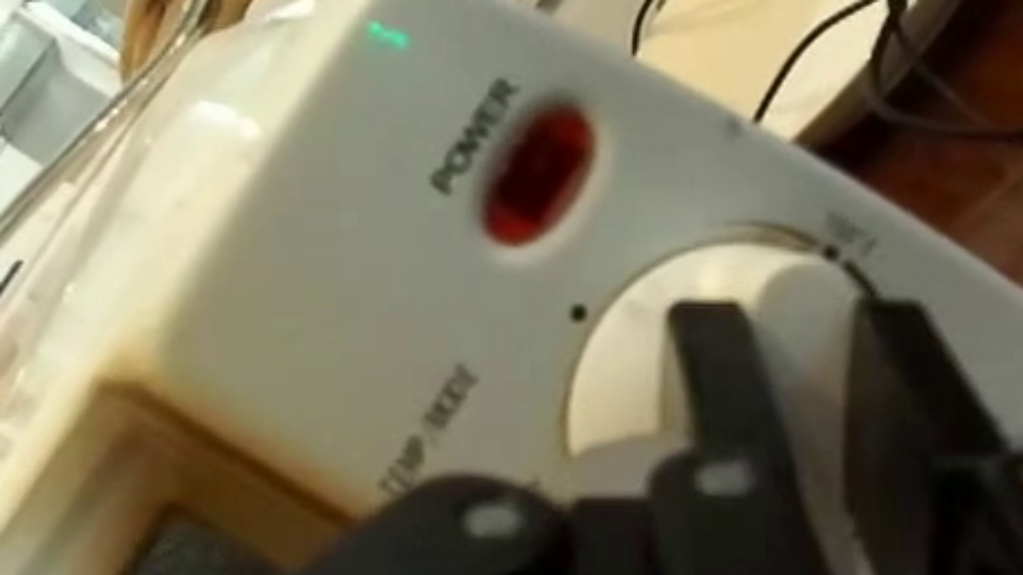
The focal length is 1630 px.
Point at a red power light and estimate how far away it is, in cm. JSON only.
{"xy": [540, 174], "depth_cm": 17.4}
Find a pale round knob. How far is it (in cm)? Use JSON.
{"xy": [626, 371], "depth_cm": 17.0}
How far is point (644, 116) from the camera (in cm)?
17.7
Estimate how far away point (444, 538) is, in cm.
11.7
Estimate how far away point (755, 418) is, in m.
0.14
